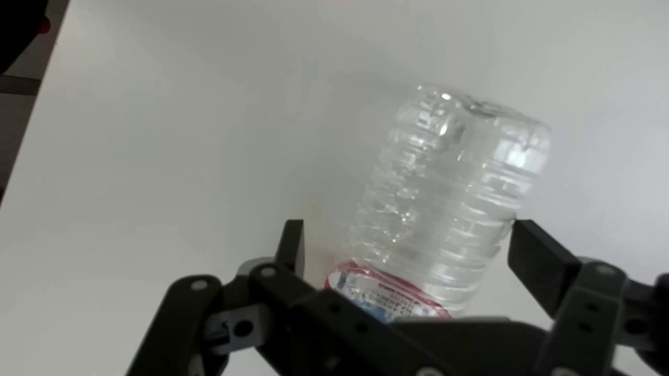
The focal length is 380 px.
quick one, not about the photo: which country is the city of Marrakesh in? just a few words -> Morocco
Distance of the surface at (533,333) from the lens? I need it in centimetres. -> about 9.1 centimetres
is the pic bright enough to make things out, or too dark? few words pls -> Bright enough
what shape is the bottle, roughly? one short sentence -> It's roughly cylindrical with ridged sides.
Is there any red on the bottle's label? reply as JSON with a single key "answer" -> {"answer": "yes"}
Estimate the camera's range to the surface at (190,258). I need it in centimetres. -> about 22.0 centimetres
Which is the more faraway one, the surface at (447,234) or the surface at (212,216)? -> the surface at (212,216)
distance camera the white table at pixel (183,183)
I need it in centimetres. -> about 21.1 centimetres
